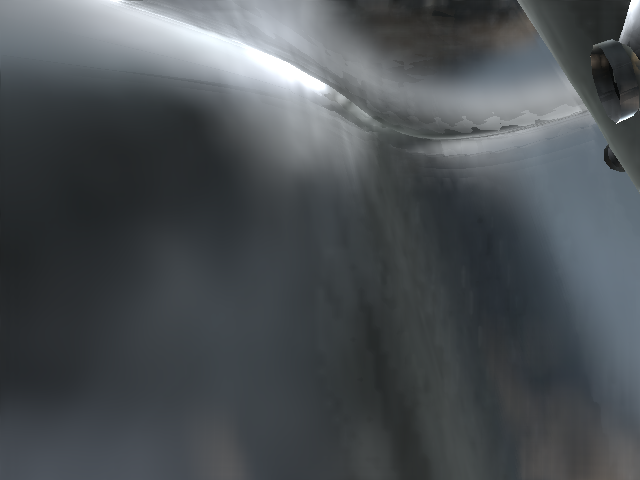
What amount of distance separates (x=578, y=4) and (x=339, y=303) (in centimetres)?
15.3

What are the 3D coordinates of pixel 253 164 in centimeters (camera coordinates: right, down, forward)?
(-2.0, -2.3, 12.1)

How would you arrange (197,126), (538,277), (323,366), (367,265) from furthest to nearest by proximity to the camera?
(538,277)
(367,265)
(323,366)
(197,126)

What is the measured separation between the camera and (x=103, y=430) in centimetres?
6.1

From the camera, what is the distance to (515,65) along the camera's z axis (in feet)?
1.380

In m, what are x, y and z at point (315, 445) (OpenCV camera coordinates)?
(-0.001, 0.056, 0.108)

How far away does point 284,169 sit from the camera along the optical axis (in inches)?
5.44

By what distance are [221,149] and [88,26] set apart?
0.040 meters

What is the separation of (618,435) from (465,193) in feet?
0.817

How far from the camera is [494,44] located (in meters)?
0.408

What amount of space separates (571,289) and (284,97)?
1.105ft

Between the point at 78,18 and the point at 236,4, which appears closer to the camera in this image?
the point at 78,18

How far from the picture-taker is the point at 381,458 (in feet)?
0.460

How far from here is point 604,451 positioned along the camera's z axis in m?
0.339

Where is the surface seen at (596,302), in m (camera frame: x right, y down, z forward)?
(0.253, 0.057, 0.363)

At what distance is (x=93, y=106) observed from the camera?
0.077 m

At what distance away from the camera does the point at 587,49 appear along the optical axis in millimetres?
165

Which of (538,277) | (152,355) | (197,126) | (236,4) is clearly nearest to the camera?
(152,355)

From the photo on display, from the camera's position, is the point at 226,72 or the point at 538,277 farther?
the point at 538,277

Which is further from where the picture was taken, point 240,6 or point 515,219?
point 515,219

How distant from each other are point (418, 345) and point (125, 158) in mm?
171

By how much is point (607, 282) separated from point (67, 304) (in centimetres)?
43.0

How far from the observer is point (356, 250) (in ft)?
0.565
